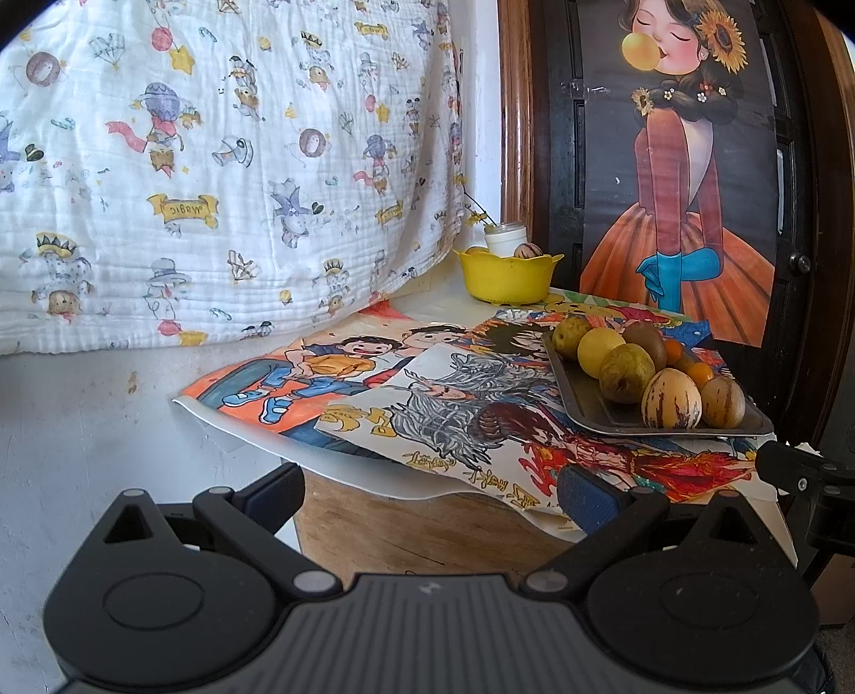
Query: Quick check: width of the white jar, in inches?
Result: 3.0
